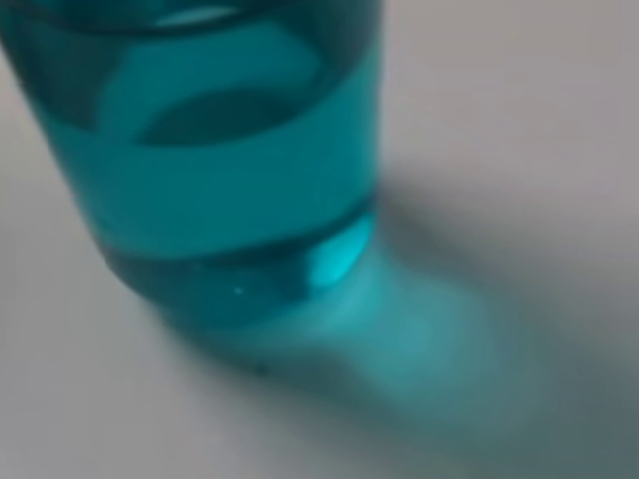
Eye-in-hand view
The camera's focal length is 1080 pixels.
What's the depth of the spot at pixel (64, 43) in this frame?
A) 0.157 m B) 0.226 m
A) 0.157 m
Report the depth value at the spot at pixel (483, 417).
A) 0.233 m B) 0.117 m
A) 0.233 m
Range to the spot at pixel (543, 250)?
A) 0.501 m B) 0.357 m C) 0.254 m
C) 0.254 m
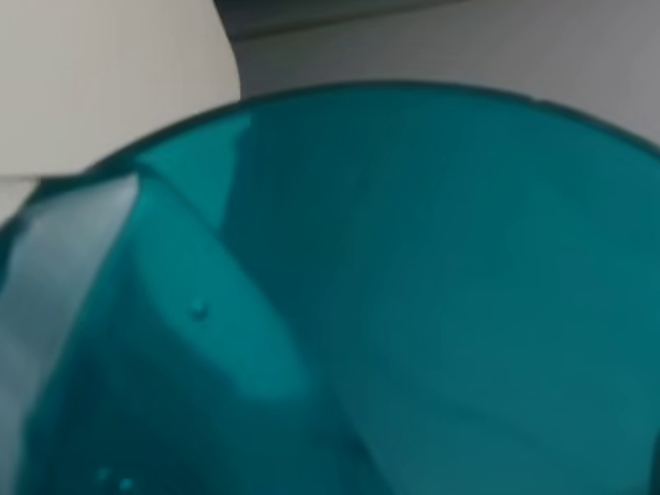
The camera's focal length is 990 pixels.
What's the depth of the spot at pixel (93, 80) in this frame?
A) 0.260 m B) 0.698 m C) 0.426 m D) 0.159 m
C) 0.426 m
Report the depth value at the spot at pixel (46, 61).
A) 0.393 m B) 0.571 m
A) 0.393 m
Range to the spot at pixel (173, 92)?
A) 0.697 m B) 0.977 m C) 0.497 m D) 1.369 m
C) 0.497 m
